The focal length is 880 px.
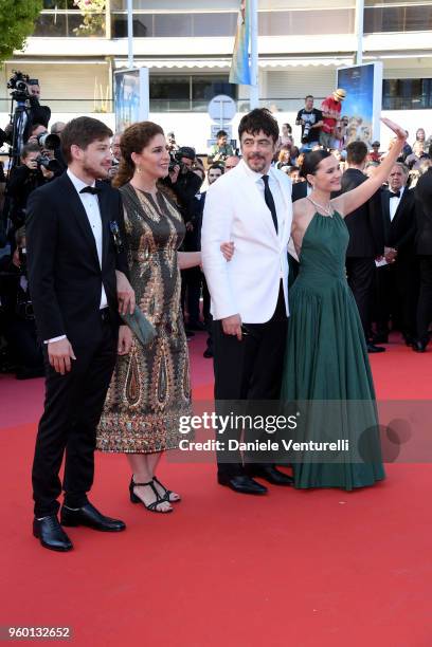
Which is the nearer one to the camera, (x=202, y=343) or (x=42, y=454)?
(x=42, y=454)

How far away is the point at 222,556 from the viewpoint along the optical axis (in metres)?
3.83

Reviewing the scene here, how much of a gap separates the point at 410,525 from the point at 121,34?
2586 centimetres

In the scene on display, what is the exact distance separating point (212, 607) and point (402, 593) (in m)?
0.76

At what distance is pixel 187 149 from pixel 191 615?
6878 mm

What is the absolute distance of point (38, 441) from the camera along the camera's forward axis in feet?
12.6

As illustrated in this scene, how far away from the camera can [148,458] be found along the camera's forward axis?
14.5ft

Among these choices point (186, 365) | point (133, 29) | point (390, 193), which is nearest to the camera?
point (186, 365)

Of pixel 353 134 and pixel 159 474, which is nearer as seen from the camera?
pixel 159 474

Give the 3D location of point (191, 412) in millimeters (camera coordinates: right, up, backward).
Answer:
(-125, -448, -4410)

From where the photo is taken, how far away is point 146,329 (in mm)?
4023

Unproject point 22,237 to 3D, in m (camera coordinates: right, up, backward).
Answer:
(-1.58, 0.71, -7.20)

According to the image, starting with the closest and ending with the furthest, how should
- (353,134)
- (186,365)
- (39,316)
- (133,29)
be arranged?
(39,316) < (186,365) < (353,134) < (133,29)

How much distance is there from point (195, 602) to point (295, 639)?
1.50 feet

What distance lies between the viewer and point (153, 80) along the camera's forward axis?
28016 mm

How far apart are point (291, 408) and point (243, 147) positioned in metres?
1.42

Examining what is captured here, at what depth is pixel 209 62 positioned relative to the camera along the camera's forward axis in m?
26.9

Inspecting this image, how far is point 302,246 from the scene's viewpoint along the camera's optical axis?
15.6 feet

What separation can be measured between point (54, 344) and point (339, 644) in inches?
63.5

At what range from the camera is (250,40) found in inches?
641

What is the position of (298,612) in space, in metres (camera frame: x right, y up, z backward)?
(0.31, -1.08, -3.30)

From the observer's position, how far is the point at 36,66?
91.9ft
